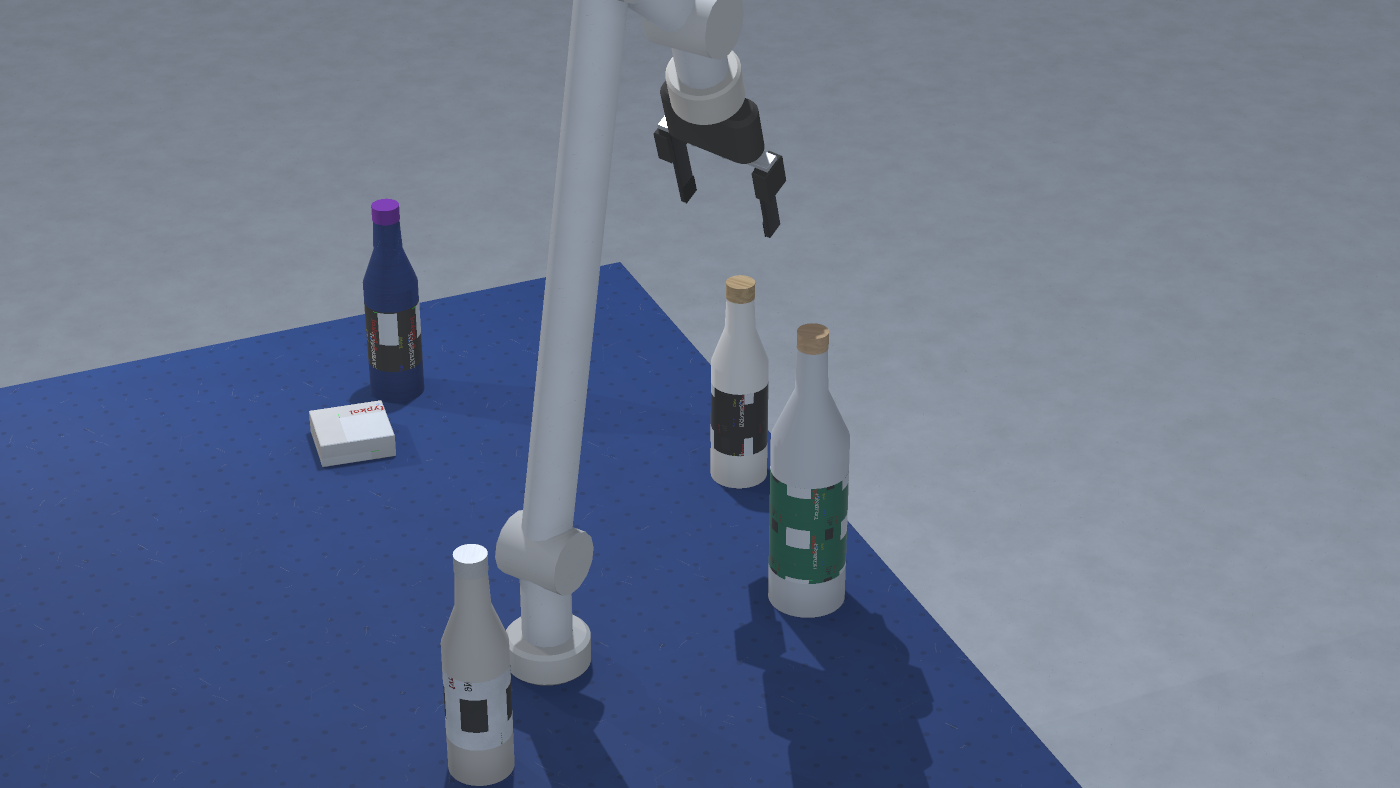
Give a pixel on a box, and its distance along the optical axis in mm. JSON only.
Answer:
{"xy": [352, 433], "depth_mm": 2839}

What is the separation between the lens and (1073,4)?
5.916 meters

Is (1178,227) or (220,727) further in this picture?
(1178,227)

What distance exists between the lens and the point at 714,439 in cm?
278.2

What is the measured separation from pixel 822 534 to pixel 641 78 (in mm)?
3135

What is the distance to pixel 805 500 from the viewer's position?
8.284 ft

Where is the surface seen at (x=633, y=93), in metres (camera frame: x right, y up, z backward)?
(-0.138, 0.625, -5.504)

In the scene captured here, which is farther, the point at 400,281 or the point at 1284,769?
the point at 1284,769

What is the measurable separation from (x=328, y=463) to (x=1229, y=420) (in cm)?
201.0

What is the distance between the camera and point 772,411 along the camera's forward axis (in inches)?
173.57

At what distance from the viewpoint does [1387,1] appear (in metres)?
5.932

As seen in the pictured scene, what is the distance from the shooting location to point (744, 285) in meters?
2.697

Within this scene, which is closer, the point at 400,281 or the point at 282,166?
the point at 400,281

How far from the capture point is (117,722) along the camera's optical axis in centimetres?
245.2

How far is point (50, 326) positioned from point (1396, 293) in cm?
239.7

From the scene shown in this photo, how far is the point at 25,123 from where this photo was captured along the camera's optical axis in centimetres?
537.8

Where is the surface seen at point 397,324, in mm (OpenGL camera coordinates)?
(-331, 76, -2895)

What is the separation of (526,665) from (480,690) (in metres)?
0.172
